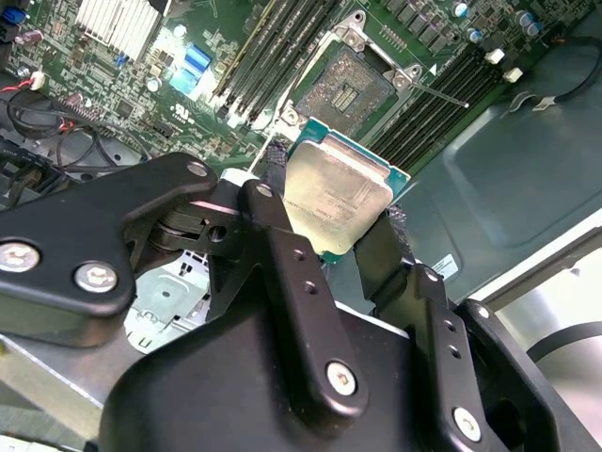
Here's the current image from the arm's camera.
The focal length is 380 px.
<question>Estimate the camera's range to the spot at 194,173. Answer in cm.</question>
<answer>10.2cm</answer>
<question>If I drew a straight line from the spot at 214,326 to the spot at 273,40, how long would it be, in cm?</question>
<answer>24.0cm</answer>
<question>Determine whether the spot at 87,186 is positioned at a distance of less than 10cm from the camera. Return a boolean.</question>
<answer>True</answer>
